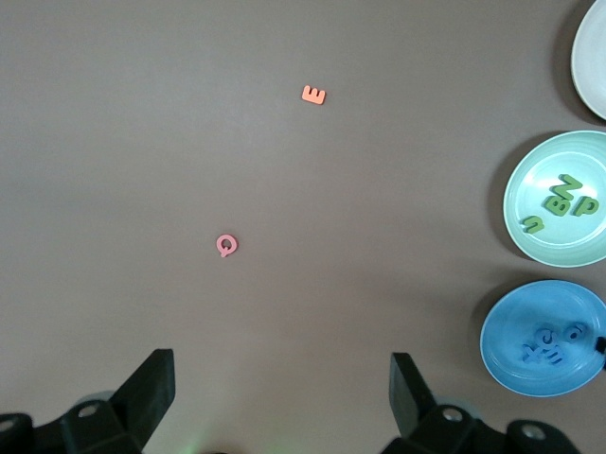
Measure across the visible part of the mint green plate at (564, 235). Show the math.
Real span ~ 19.1 cm
Opposite edges: (554, 136), (554, 266)
Span in pixels = 266 - 136 = 130 px
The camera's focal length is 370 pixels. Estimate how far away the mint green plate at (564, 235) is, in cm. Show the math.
Depth = focal length * real span / span in pixels = 370 * 19.1 / 130 = 54.4 cm
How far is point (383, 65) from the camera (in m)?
0.53
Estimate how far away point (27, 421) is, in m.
0.10
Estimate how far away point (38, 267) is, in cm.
63.8
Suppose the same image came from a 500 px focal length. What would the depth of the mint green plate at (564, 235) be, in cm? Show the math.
Depth = focal length * real span / span in pixels = 500 * 19.1 / 130 = 73.5 cm
